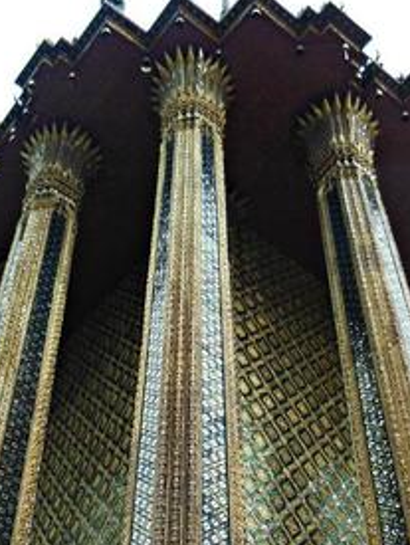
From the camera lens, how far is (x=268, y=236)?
10.1 metres

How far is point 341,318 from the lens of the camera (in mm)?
7139

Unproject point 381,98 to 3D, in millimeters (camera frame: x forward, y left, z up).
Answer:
(8943, -1608, 1583)

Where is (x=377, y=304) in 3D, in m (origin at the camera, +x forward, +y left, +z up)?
(6.90, -1.25, -0.24)

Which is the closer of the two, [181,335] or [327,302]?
[181,335]

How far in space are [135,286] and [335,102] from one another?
112 inches

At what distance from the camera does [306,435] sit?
8.11 metres

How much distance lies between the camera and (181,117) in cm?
789

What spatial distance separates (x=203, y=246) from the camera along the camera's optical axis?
6606mm

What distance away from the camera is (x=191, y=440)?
512 cm

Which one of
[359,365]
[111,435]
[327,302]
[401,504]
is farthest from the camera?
[327,302]

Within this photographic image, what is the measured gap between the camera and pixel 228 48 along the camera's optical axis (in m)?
8.52

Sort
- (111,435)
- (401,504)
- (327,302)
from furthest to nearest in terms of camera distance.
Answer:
(327,302) > (111,435) > (401,504)

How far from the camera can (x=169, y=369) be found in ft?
18.4

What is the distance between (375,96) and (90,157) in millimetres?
2692

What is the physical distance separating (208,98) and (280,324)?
2323mm

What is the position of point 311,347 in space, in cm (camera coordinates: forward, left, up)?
(923, -105, -74)

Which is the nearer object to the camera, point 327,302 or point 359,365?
point 359,365

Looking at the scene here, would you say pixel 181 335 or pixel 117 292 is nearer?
pixel 181 335

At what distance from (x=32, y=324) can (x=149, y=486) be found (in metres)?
2.62

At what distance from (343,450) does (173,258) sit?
2915 millimetres

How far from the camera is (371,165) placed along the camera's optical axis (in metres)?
8.35

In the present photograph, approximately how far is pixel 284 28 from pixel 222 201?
2044mm
